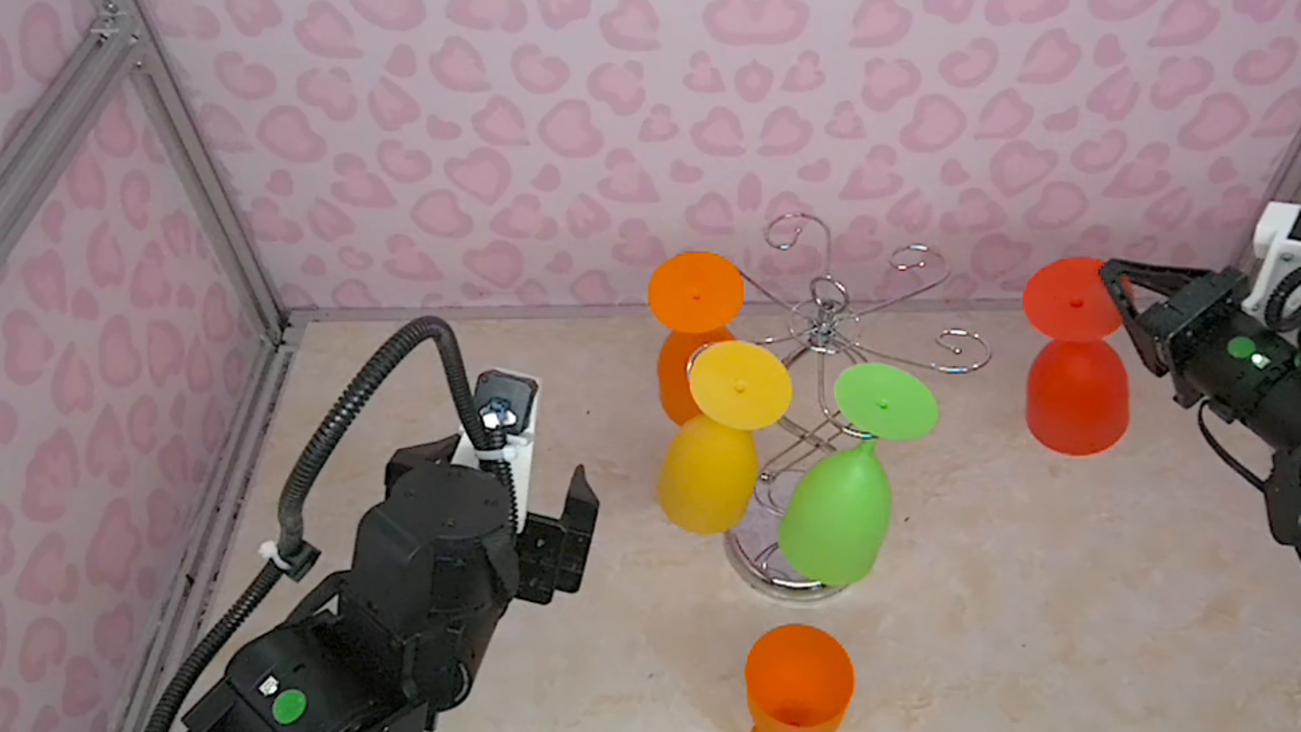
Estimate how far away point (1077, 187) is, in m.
1.142
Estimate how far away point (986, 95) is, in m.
1.050
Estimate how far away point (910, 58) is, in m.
1.023
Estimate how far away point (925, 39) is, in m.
1.001
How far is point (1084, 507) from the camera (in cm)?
104.9
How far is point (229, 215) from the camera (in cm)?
112.8
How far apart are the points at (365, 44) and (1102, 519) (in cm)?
88.9
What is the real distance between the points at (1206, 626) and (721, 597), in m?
0.467
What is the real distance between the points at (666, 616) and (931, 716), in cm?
26.3
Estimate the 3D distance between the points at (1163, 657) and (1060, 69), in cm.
59.0
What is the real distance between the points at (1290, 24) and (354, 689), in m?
1.034
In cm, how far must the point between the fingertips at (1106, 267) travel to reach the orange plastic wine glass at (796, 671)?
38.1
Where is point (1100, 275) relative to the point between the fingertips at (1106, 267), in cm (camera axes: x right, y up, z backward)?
-0.4, -0.6, 0.0
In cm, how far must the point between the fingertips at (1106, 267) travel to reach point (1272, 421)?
17.0
